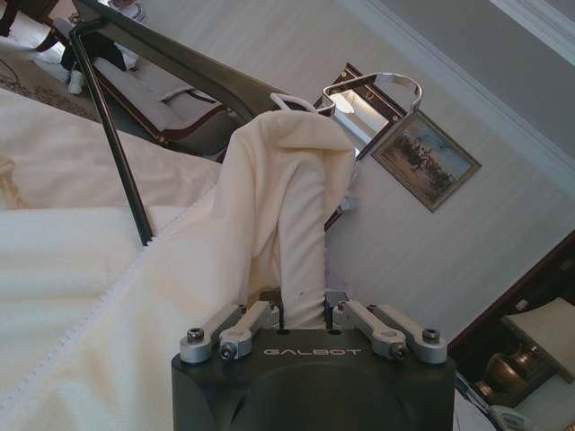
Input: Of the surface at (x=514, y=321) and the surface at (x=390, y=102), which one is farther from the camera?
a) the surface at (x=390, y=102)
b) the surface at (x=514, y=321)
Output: a
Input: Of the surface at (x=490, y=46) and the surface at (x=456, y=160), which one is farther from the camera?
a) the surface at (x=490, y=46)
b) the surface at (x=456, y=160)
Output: b
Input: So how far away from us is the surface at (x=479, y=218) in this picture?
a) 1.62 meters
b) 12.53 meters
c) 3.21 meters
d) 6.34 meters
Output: c
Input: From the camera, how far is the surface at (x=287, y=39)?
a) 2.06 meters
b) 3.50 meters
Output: b
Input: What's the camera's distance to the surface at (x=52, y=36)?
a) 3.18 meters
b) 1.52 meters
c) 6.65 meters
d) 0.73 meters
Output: a
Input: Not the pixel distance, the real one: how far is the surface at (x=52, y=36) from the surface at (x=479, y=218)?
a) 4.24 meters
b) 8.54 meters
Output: a
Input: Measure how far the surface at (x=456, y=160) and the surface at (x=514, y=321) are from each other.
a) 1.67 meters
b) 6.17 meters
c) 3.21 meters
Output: a
